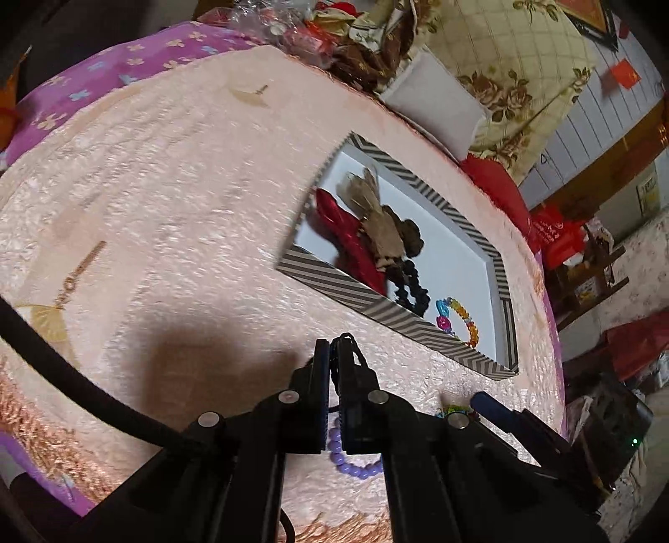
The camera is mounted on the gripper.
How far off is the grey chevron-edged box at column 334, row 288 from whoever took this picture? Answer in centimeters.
roughly 19.8 centimetres
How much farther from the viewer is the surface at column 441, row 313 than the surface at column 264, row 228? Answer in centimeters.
roughly 6.7 centimetres
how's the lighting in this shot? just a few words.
bright in the middle, darker around the edges
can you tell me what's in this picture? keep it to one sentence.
a black gripper reaches over a bed with a shiny pale pink cover, where an open box with striped sides holds a few hair scrunchies and a colourful beaded bracelet.
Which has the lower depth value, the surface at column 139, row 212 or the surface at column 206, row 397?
the surface at column 206, row 397
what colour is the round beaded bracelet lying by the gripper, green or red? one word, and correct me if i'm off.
purple
